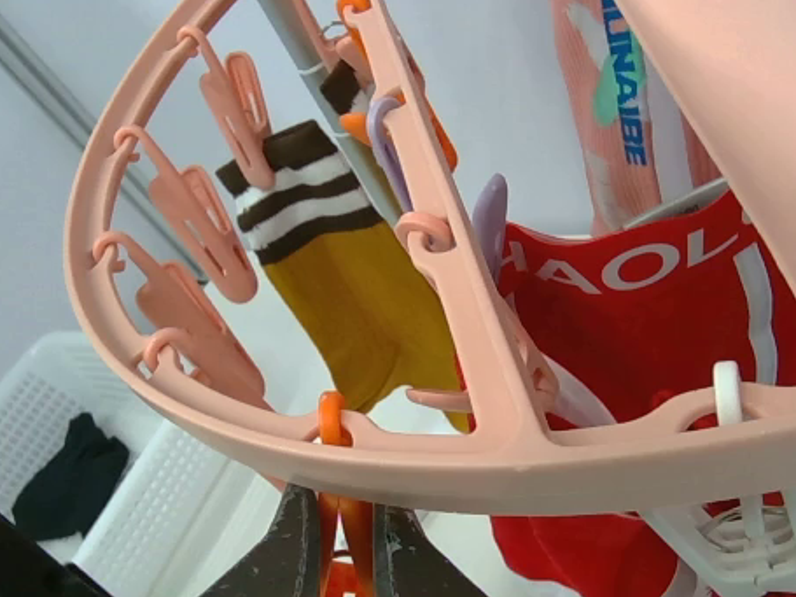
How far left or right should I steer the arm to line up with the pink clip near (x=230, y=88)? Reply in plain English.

Best guess: 57 millimeters to the left.

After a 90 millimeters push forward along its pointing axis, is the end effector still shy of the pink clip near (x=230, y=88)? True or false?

True.

